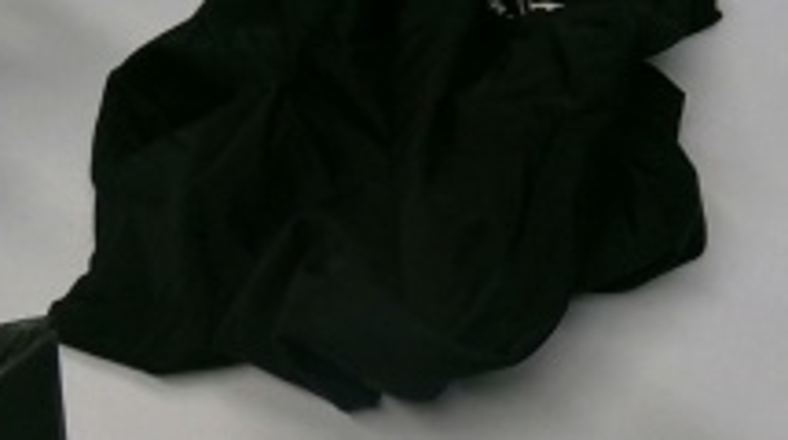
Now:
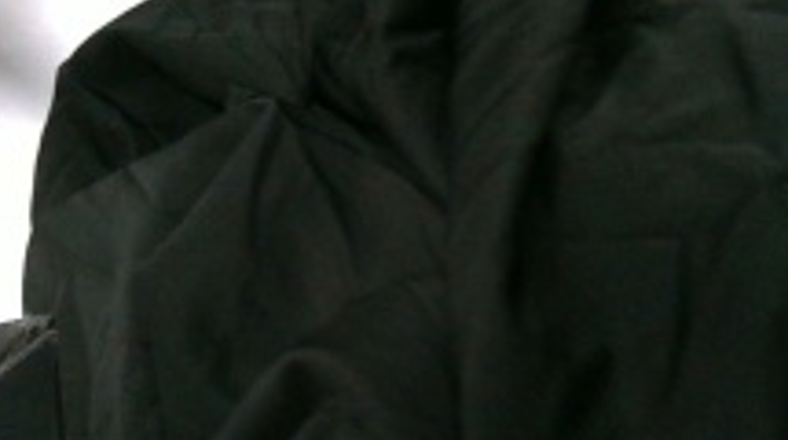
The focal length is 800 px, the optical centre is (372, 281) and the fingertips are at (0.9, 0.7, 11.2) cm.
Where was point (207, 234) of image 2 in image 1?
[237, 162]
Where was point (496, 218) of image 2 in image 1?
[417, 143]
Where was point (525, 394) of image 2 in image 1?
[436, 237]
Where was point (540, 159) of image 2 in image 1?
[443, 110]
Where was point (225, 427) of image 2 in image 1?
[255, 270]
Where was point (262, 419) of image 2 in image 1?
[280, 257]
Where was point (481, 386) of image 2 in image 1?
[410, 231]
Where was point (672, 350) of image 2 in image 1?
[520, 214]
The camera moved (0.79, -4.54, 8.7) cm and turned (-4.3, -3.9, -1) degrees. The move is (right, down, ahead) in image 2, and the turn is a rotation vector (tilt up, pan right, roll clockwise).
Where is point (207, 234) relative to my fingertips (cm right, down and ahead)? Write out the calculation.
Same point in image 1: (237, 162)
Lens distortion: small
Without the rotation = (237, 162) rotated by (4.3, 3.9, 1) degrees = (294, 99)
Disparity in y = 99 − 234 = -135 px
Pixels from centre = 99 − 281 = -182 px
Depth = (focal length × move down − pixels from centre × move ahead) / disparity = (800 × (-4.54) − (-182) × 8.7) / (-135) = (-3632 − (-1583.4)) / (-135) = -2048.6 / (-135) = 15.2 cm
Right of the camera = (x − centre x) × depth / focal length = (207 − 372) × 15.2 / 800 = -3.1 cm
Down from the camera = (y − centre y) × depth / focal length = (234 − 281) × 15.2 / 800 = -0.9 cm
From the fingertips = (right, down, depth) − fingertips = (-3.1, -0.9, 15.2) − (0.9, 0.7, 11.2) = (-4.0, -1.6, 4.0) cm
If I closed now, would that point be between the fingertips? no
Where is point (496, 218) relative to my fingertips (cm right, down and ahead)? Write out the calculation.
Same point in image 1: (417, 143)
Lens distortion: small
Without the rotation = (417, 143) rotated by (4.3, 3.9, 1) degrees = (476, 80)
Disparity in y = 80 − 218 = -138 px
Pixels from centre = 80 − 281 = -201 px
Depth = (focal length × move down − pixels from centre × move ahead) / disparity = (800 × (-4.54) − (-201) × 8.7) / (-138) = (-3632 − (-1748.7)) / (-138) = -1883.3 / (-138) = 13.6 cm
Right of the camera = (x − centre x) × depth / focal length = (496 − 372) × 13.6 / 800 = 2.1 cm
Down from the camera = (y − centre y) × depth / focal length = (218 − 281) × 13.6 / 800 = -1.1 cm
From the fingertips = (right, down, depth) − fingertips = (2.1, -1.1, 13.6) − (0.9, 0.7, 11.2) = (1.2, -1.8, 2.4) cm
If I closed now, would that point be between the fingertips? no
